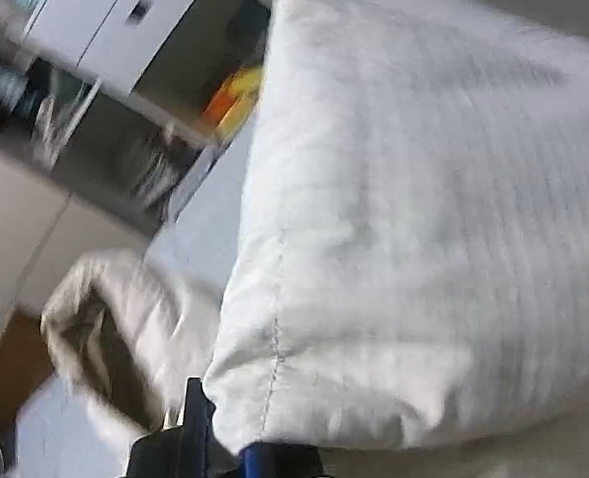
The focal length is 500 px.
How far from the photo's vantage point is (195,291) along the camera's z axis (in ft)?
1.589

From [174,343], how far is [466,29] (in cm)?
44.2

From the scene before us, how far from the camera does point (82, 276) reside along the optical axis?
0.514 m

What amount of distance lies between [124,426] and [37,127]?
4.505 feet

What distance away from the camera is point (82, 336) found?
0.553 meters

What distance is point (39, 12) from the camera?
1.243 m

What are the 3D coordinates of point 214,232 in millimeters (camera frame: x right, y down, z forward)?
(-128, -11, 806)

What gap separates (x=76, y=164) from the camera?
5.397 ft

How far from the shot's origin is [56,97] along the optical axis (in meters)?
1.460

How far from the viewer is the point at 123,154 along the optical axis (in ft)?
5.921

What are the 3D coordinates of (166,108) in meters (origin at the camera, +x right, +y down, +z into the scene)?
(-0.404, -0.428, 1.553)

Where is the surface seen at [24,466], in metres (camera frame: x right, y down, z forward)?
(-0.741, 0.640, 1.153)

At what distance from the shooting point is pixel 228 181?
0.863m

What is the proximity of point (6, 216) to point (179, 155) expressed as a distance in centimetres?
66.5

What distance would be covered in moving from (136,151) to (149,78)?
1.034ft

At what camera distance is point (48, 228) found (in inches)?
60.82

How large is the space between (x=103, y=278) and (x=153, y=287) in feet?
0.183
